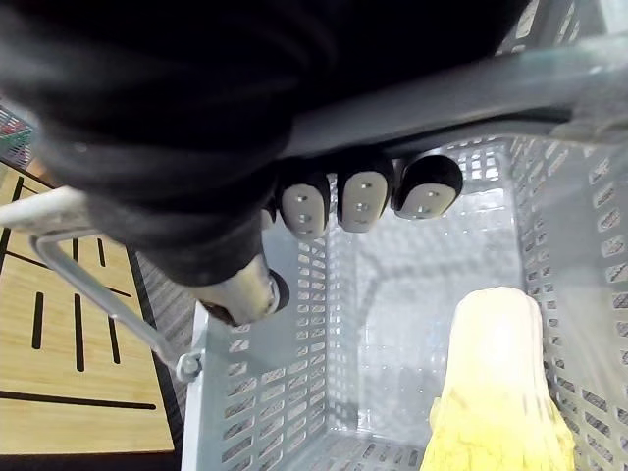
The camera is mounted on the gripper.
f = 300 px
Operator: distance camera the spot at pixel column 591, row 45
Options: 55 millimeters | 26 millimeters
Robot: 55 millimeters
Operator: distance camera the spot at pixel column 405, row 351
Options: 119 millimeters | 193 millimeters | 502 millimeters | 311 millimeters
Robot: 311 millimeters
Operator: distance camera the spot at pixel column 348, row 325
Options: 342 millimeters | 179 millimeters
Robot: 342 millimeters
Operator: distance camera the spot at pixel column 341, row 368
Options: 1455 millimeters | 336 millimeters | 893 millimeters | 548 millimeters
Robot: 336 millimeters
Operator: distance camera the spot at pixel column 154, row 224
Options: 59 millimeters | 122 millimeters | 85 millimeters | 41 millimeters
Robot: 59 millimeters
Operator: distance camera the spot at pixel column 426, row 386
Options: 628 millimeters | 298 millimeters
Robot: 298 millimeters
